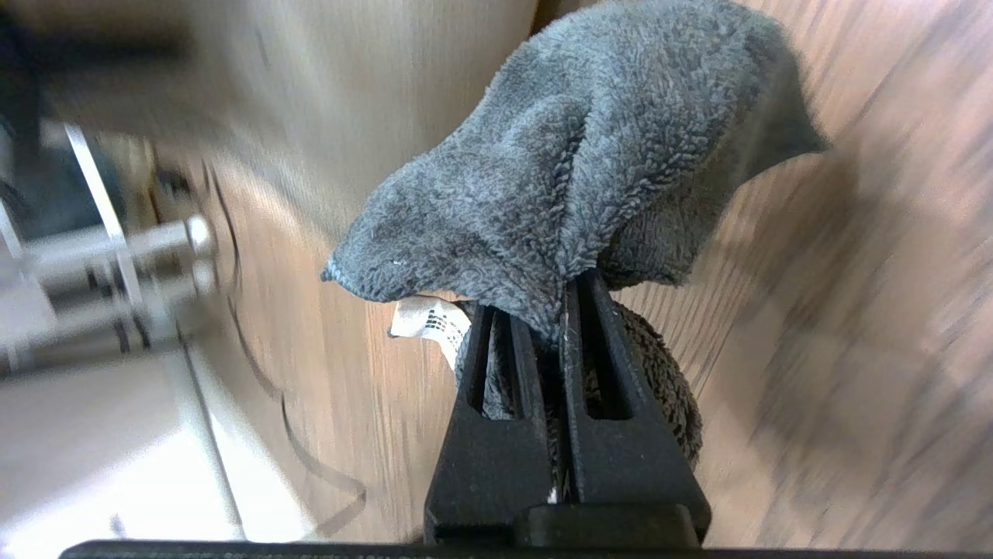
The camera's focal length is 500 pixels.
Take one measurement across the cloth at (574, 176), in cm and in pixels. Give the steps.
Physical size ≈ 7.2 cm
Edge pixels: (489, 85), (676, 285)
Apparent size = √((676 - 489)² + (285 - 85)²) = 274 px
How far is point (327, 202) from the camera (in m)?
0.29
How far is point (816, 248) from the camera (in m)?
0.21
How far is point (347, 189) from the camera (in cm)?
28.5
